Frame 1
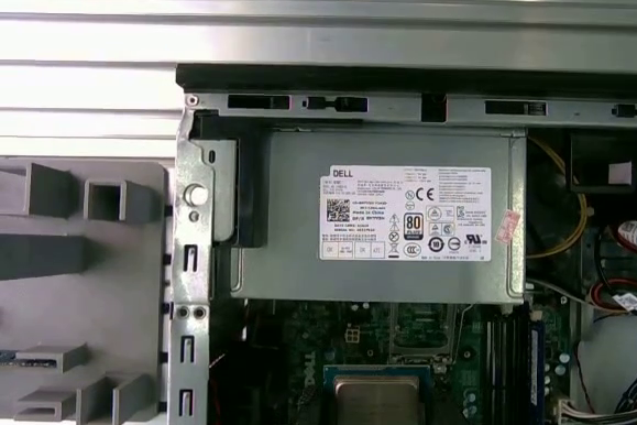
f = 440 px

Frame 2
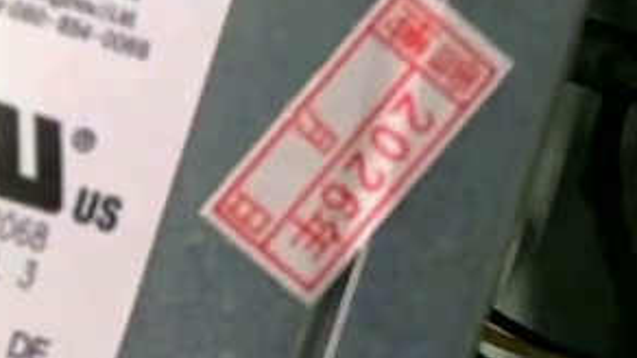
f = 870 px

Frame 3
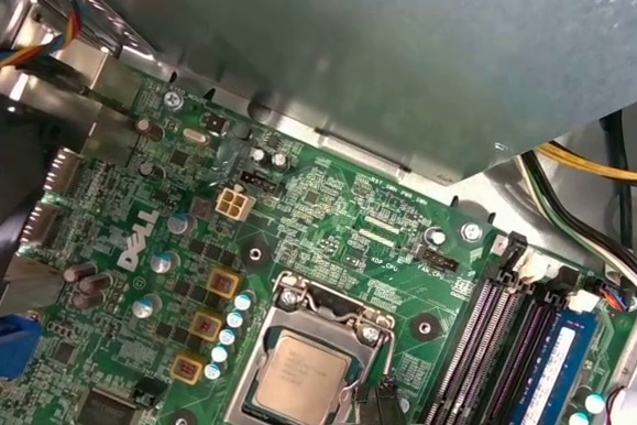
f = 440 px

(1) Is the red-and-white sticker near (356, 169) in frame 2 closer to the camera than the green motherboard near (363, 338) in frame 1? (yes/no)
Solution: yes
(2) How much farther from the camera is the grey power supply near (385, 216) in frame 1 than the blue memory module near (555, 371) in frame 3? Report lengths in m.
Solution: 0.038 m
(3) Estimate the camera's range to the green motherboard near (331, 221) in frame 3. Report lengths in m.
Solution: 0.179 m
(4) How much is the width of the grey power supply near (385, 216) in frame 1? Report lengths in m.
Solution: 0.079 m
